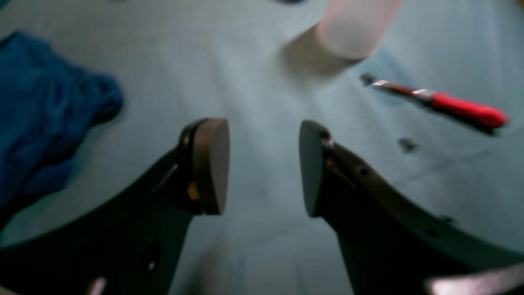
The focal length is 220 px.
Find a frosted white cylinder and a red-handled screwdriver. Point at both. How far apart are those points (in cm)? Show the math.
Frosted white cylinder: at (352, 27), depth ~ 25.7 cm
Red-handled screwdriver: at (488, 116), depth ~ 25.6 cm
Gap across the image ~ 18.8 cm
Depth gap = 25.7 - 25.6 = 0.1 cm
Distance = sqrt(gap across the image**2 + depth gap**2) = sqrt(18.8**2 + 0.1**2) = 18.8 cm
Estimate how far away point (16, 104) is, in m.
0.161
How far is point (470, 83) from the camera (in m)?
0.307
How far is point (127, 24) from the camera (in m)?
0.255
